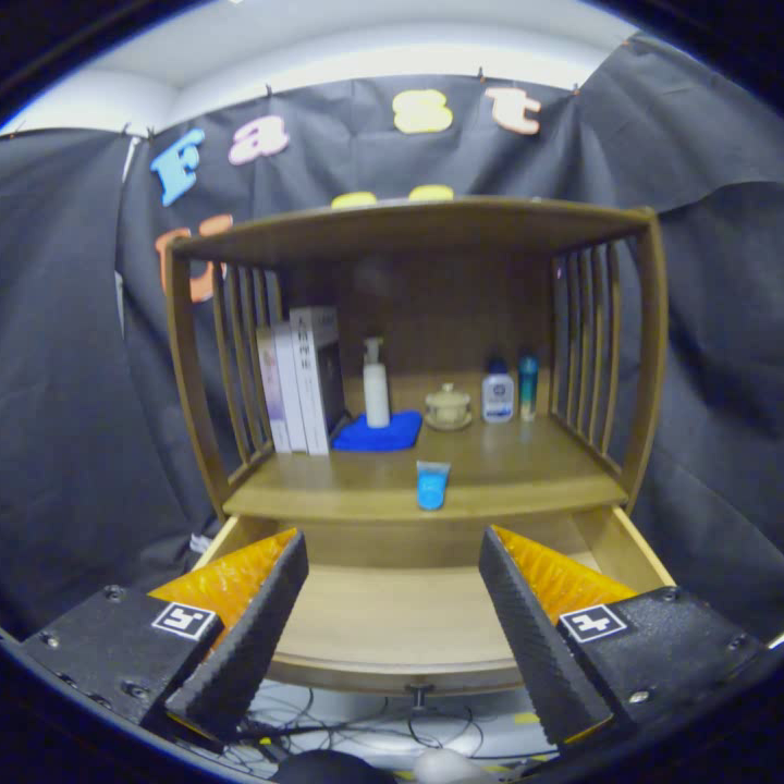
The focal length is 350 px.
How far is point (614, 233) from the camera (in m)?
0.321
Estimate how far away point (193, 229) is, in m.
0.875
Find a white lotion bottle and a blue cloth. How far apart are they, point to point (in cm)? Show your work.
White lotion bottle: at (376, 377), depth ~ 64.5 cm
Blue cloth: at (362, 439), depth ~ 59.4 cm
Offset across the image ~ 12.6 cm
Depth offset = 64.5 - 59.4 = 5.1 cm
Distance = sqrt(offset across the image**2 + depth offset**2) = sqrt(12.6**2 + 5.1**2) = 13.6 cm
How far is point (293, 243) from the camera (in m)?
0.385
